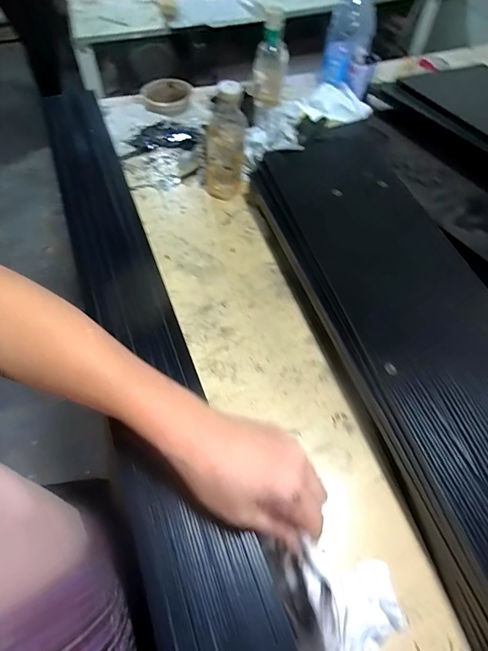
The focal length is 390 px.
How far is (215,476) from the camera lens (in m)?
0.258

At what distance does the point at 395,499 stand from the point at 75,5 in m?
1.698

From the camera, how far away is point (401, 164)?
30.81 inches

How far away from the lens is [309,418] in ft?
1.853

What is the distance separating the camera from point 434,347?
0.562 m

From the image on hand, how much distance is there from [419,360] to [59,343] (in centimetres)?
48.2

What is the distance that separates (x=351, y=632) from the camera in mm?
263

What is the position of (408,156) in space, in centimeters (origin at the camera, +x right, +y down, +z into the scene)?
(32.7, -33.7, 80.7)

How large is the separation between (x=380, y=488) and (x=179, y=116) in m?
0.967

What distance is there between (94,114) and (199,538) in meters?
0.570

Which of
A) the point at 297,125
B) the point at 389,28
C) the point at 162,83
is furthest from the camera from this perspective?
the point at 389,28

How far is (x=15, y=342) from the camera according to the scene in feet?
0.881

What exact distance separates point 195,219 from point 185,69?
3.552 ft

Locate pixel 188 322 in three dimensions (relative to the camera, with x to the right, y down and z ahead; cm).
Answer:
(-9.4, -0.4, 64.8)

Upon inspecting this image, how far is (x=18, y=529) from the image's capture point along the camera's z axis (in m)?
0.207

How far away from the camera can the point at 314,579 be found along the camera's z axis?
0.271 m

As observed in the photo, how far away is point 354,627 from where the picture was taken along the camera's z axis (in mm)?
267

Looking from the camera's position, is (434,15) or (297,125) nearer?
(297,125)

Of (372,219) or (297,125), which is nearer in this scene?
(372,219)

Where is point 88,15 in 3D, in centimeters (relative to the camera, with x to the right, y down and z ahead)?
(-53.4, -105.9, 132.9)

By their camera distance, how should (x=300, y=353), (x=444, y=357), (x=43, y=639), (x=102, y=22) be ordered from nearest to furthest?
(x=43, y=639) → (x=444, y=357) → (x=300, y=353) → (x=102, y=22)

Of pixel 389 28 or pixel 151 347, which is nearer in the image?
pixel 151 347

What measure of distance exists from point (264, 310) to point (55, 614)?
0.522 meters
